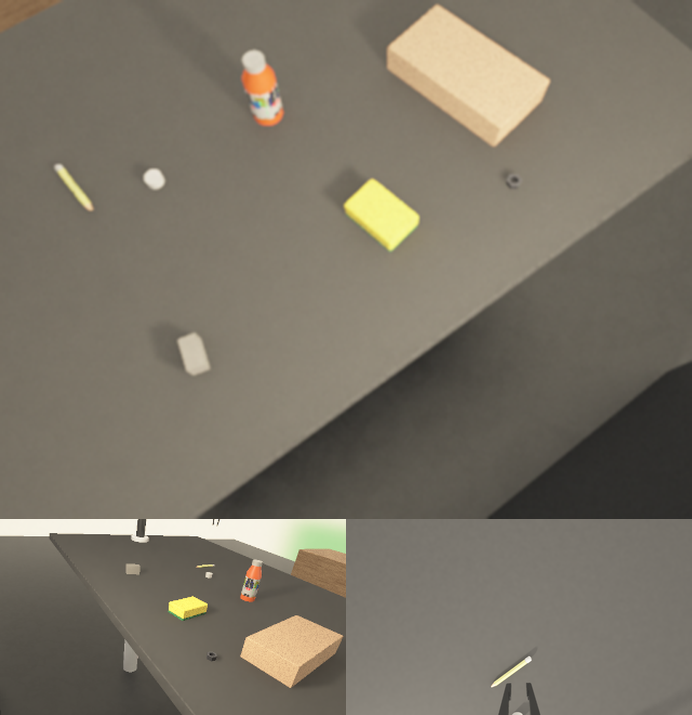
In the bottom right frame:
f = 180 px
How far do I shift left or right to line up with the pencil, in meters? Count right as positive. -0.011
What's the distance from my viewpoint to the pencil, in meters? 0.346
